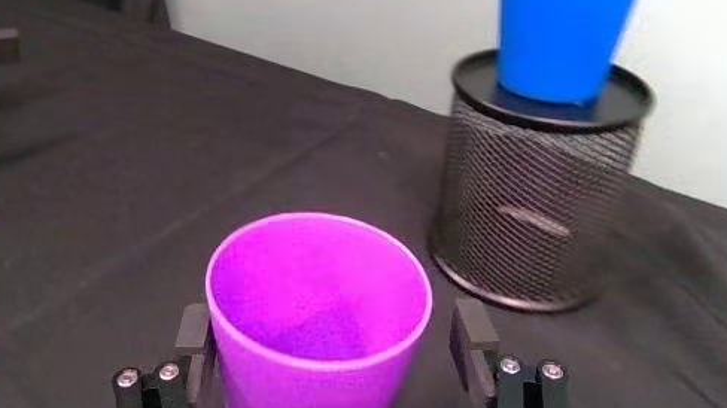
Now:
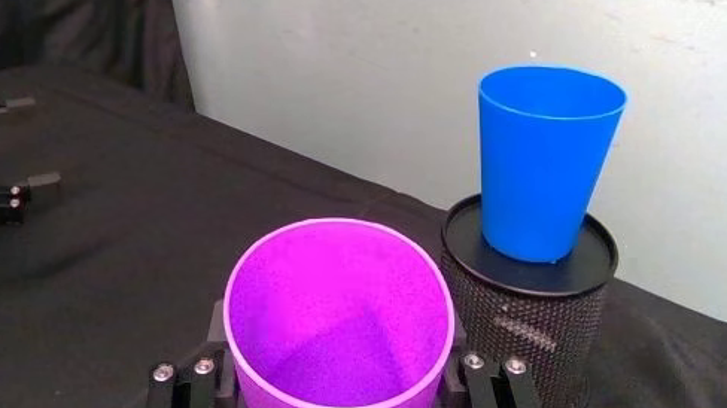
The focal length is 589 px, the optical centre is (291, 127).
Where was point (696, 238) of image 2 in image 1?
[695, 176]
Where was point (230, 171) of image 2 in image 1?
[210, 78]
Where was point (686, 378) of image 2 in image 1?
[713, 260]
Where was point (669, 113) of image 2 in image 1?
[674, 41]
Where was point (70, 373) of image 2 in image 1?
[22, 248]
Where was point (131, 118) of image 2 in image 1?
[106, 33]
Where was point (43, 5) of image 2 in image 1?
out of view
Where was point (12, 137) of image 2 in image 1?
out of view
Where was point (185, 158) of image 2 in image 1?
[162, 67]
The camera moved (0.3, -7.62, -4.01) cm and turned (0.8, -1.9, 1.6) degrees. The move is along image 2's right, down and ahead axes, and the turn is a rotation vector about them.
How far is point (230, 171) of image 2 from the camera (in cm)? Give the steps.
In image 1: (210, 78)
Lens distortion: small
With the camera's turn undone = (210, 78) rotated by (-0.8, 1.9, -1.6) degrees = (229, 88)
Disparity in y = 88 - 171 = -83 px
Pixels from centre = 88 - 127 = -39 px
Depth = (focal length × move down - pixels from centre × move ahead) / disparity = (589 × (-7.62) - (-39) × (-4.01)) / (-83) = (-4488.18 - 156.39) / (-83) = -4644.57 / (-83) = 56.0 cm
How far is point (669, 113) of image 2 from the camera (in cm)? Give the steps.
In image 1: (674, 41)
Lens distortion: small
With the camera's turn undone = (674, 41) rotated by (-0.8, 1.9, -1.6) degrees = (699, 36)
Disparity in y = 36 - 113 = -77 px
Pixels from centre = 36 - 127 = -91 px
Depth = (focal length × move down - pixels from centre × move ahead) / disparity = (589 × (-7.62) - (-91) × (-4.01)) / (-77) = (-4488.18 - 364.91) / (-77) = -4853.09 / (-77) = 63.0 cm
